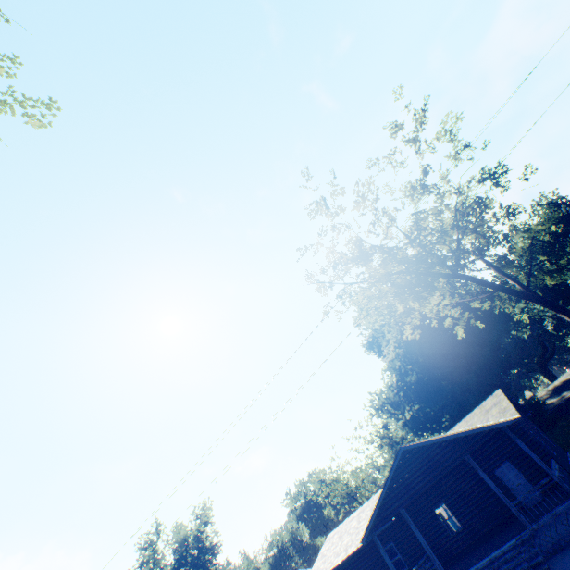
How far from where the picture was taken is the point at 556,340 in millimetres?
75670

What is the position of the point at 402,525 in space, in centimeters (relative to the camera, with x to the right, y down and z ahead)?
(838, 1709, 2099)

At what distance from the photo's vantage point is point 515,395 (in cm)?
3740

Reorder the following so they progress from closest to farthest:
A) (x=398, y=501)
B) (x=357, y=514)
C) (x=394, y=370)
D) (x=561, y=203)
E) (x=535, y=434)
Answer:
(x=398, y=501), (x=535, y=434), (x=357, y=514), (x=394, y=370), (x=561, y=203)

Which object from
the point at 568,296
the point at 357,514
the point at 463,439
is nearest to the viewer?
the point at 463,439

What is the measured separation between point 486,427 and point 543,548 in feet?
19.9

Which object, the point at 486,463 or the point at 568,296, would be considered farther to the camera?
the point at 568,296

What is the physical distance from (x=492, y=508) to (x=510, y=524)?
0.96 m

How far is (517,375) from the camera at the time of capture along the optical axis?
6990 cm

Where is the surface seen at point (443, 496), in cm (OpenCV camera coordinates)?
(1078, 1430, 1989)

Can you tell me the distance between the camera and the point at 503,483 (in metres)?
18.1

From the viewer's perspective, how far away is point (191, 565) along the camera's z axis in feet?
217

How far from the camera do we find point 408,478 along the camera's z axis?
17224 mm

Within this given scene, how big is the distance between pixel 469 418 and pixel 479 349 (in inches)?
874

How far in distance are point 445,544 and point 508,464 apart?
6.69 m

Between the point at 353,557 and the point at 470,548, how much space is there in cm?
875

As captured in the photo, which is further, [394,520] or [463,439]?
[394,520]

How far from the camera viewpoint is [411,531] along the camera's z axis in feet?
67.3

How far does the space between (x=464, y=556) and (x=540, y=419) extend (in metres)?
25.2

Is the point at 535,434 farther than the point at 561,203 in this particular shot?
No

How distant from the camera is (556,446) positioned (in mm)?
22652

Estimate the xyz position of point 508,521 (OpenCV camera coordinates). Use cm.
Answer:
(1300, 1371, 1699)

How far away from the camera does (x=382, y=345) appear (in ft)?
137
